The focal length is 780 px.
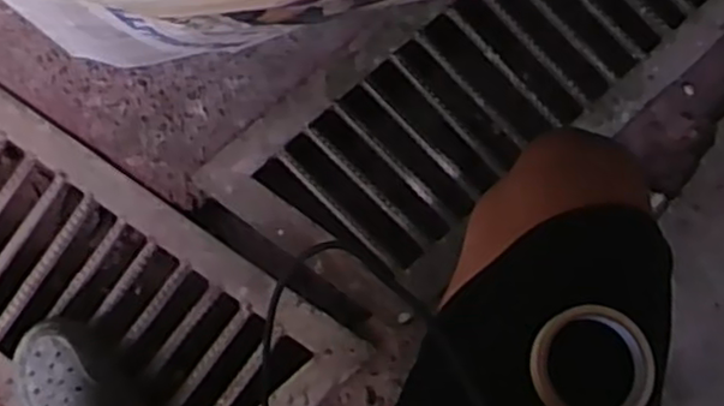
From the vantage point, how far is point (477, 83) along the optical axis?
1.016 m

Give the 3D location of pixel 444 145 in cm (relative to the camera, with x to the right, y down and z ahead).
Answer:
(10.8, -7.4, 101.7)

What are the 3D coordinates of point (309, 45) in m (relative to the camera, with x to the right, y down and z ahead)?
(-0.068, -0.205, 1.020)

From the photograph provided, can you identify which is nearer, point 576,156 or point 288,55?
point 576,156

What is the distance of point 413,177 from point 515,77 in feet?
0.607

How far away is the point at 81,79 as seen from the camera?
1032 mm

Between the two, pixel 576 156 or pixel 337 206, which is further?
pixel 337 206

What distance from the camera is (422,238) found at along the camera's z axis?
1001 mm

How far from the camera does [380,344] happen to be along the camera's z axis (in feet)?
3.263

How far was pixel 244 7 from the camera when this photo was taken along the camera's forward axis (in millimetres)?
494

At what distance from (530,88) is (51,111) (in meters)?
0.615

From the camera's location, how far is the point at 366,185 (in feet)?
3.318

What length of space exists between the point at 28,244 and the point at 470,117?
61.3 cm

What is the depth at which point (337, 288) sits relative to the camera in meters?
1.000

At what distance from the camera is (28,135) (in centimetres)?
101.3

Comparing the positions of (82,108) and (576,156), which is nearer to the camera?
(576,156)

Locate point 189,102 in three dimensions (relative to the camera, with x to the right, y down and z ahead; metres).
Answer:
(-0.223, -0.130, 1.022)

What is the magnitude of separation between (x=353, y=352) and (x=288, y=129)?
0.296 metres

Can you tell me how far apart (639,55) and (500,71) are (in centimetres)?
18.3

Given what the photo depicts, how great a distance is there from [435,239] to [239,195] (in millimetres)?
256

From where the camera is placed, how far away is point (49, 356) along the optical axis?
966mm
